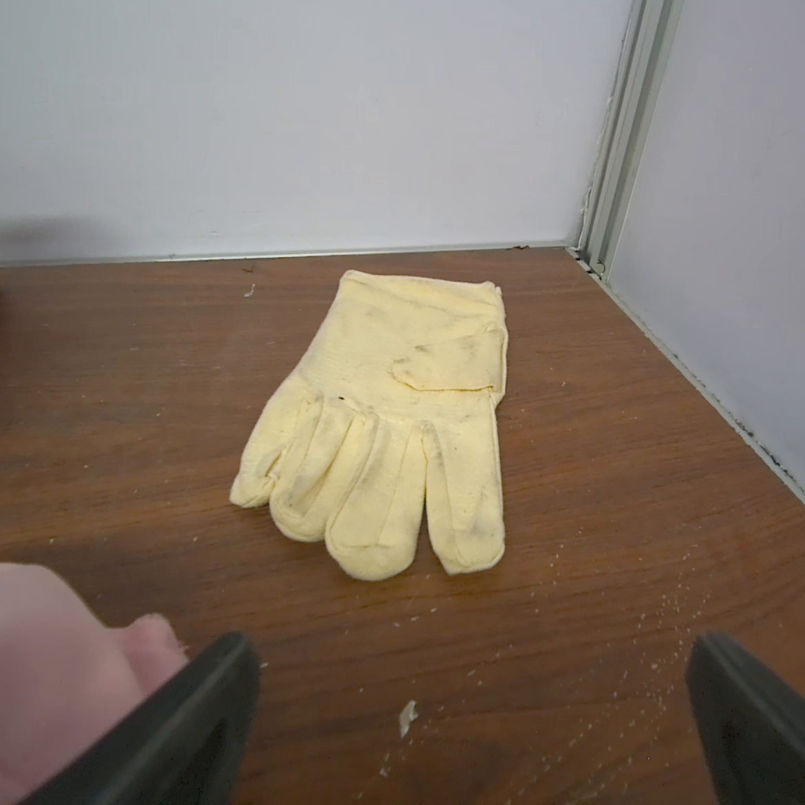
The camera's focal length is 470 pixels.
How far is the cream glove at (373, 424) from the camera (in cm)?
26.0
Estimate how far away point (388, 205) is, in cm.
44.8
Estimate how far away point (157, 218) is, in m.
0.41
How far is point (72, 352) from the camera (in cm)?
30.2
